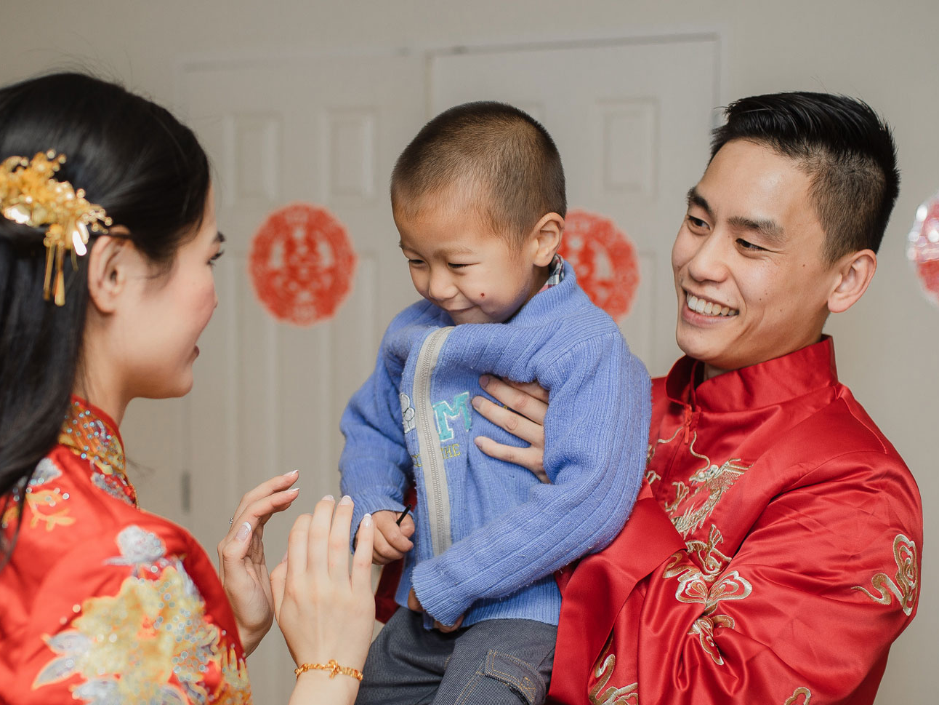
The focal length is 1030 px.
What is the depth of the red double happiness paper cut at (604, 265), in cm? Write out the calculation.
Edges: (567, 213), (633, 301)
True size ≈ 31.6 cm
Size in the image = √((633 − 567)² + (301 − 213)²) = 110 px
Depth = focal length × true size / size in the image = 1030 × 31.6 / 110 = 295.9 cm
